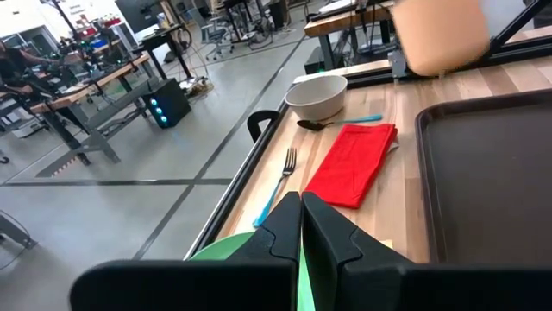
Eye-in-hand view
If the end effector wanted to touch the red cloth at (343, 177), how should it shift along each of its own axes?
Right: 109 mm, then down: 155 mm, then forward: 378 mm.
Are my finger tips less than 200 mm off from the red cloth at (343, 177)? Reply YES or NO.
NO.
